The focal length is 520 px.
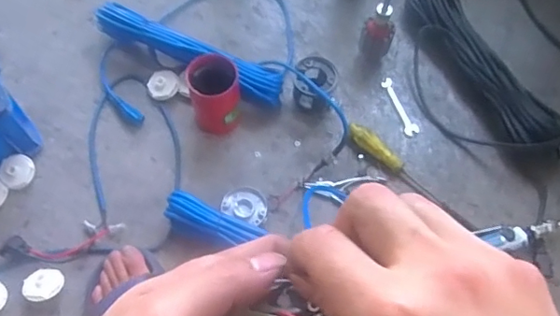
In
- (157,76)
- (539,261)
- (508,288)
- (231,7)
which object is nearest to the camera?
(508,288)

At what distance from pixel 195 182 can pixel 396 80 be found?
15.83 inches

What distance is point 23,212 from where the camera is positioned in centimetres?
80.9

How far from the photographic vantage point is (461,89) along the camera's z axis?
921mm

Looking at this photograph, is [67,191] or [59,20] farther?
[59,20]

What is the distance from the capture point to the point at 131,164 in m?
0.853

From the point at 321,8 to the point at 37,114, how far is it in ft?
1.792

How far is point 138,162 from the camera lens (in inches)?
33.65

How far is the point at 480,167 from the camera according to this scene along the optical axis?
0.864 meters

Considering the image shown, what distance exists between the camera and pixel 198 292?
0.705 feet

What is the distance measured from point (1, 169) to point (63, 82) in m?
0.193

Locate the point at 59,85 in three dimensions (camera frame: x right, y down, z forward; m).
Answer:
(-0.389, -0.128, 0.912)

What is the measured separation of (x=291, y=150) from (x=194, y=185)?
6.62 inches

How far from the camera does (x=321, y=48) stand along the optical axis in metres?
0.957

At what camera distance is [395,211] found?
7.65 inches

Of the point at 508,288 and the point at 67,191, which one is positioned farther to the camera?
the point at 67,191

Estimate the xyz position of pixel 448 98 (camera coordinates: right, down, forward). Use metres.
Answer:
(0.297, -0.104, 0.918)

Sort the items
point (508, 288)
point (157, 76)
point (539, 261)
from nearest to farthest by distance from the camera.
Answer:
point (508, 288) < point (539, 261) < point (157, 76)

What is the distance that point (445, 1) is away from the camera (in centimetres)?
94.7

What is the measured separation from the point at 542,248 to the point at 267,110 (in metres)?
0.485

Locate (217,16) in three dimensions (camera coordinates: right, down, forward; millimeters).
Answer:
(-118, -265, 973)

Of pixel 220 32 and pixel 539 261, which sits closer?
pixel 539 261

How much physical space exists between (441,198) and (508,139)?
15.4cm
